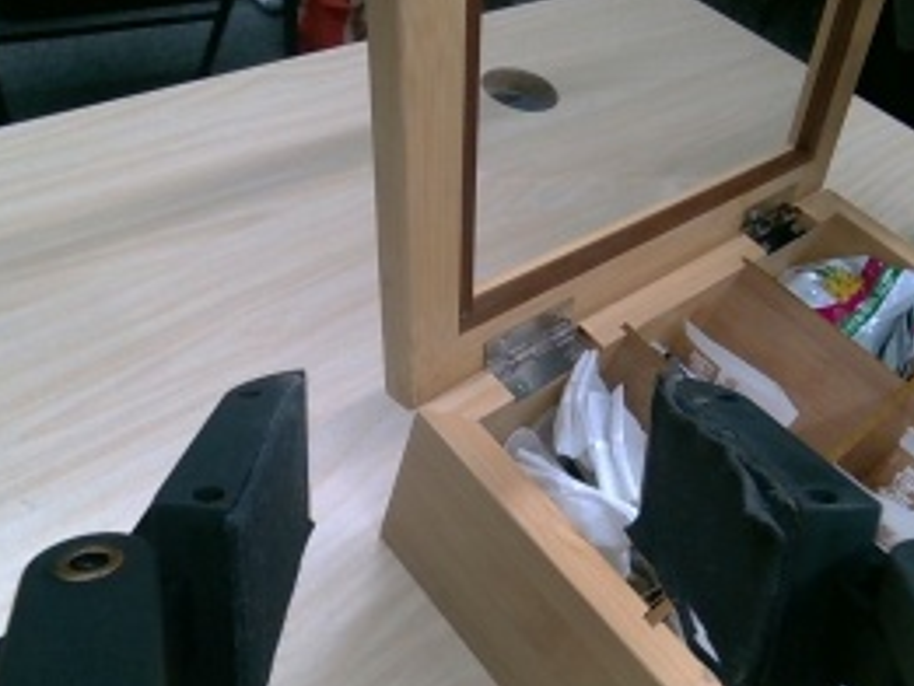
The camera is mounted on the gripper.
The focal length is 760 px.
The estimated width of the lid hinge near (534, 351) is 2 cm.
